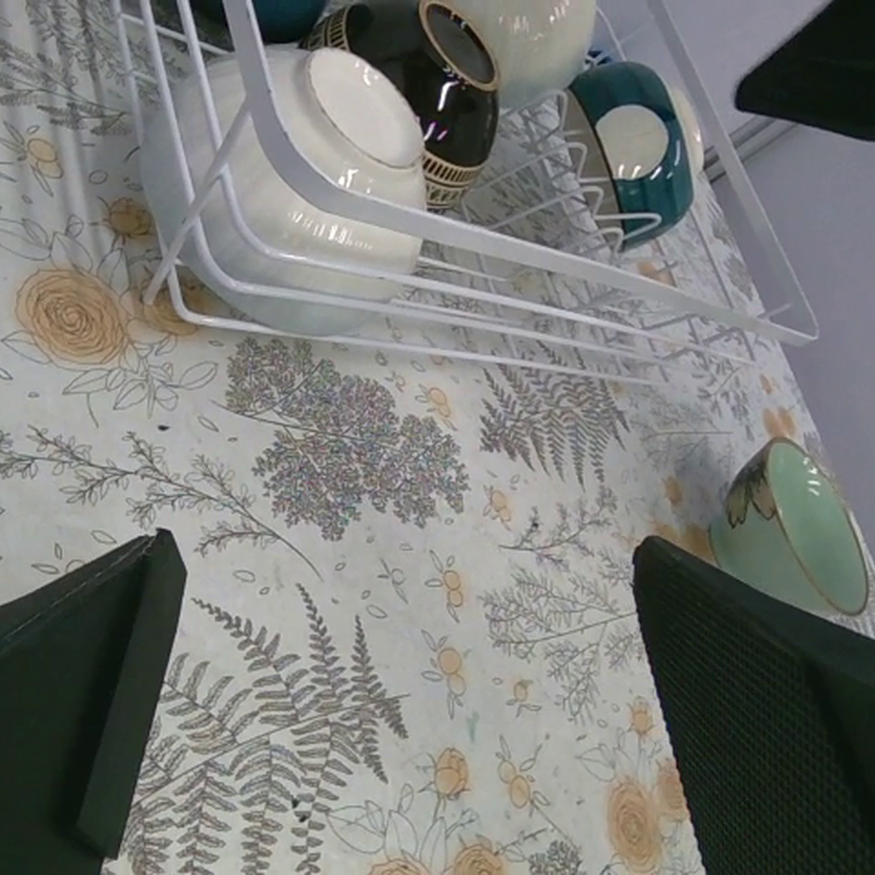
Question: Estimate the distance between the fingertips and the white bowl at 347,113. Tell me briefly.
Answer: About 185 mm from the white bowl at 347,113.

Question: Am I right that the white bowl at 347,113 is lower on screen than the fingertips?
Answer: No.

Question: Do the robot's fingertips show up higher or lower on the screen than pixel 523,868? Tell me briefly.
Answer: The robot's fingertips are higher in the picture.

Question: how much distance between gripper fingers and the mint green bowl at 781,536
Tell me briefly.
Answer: I'd put it at 386 mm.

